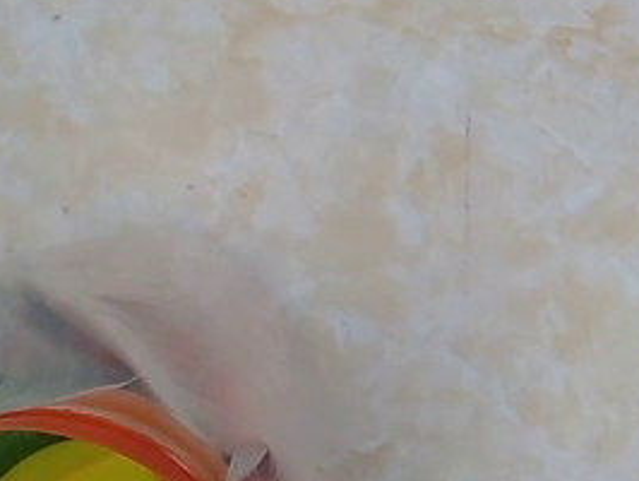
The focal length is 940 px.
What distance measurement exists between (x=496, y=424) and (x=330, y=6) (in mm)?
207

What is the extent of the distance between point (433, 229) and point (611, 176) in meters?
0.093

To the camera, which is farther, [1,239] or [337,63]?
[337,63]

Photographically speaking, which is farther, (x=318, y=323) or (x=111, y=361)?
(x=318, y=323)

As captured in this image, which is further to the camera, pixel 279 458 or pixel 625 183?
pixel 625 183

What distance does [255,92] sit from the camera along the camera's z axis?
17.14 inches

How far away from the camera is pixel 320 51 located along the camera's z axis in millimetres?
449

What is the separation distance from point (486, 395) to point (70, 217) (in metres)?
0.194

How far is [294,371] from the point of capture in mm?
395

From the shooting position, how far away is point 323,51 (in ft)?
1.473

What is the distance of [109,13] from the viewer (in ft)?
1.422

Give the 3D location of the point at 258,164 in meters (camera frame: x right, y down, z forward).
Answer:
(-0.028, -0.032, 0.423)

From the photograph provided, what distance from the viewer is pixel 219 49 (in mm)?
439

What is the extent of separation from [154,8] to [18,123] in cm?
8.3

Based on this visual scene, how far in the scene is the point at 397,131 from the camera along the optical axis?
0.444 m

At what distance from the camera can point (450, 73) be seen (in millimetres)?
459

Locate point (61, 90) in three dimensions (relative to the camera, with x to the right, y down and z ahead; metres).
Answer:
(-0.113, -0.065, 0.416)

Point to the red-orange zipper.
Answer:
[92,422]
